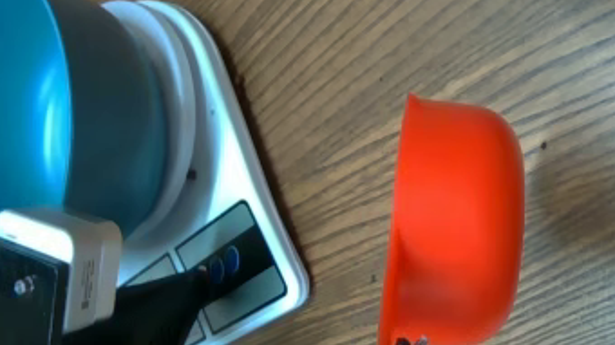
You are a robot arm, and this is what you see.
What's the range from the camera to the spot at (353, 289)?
11.7 inches
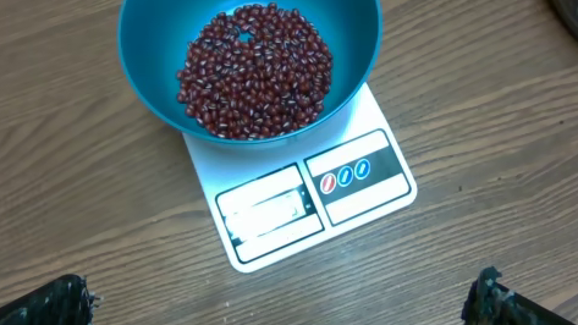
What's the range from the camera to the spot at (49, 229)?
12.5 inches
